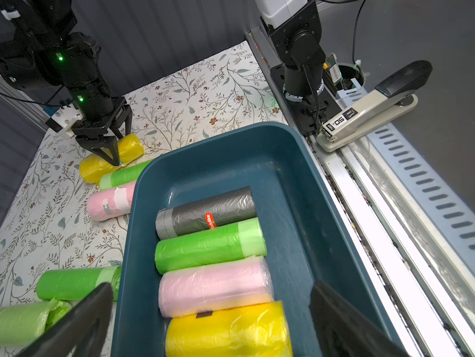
After mirroring the image top-to-bottom, which would appear higher, the green roll at <234, 241> or the yellow roll at <248, 331>?
Answer:
the yellow roll
If objects in the photo were listed from top to bottom, which of the green roll at <234, 241> or the yellow roll at <248, 331> would come earlier?
Answer:
the green roll
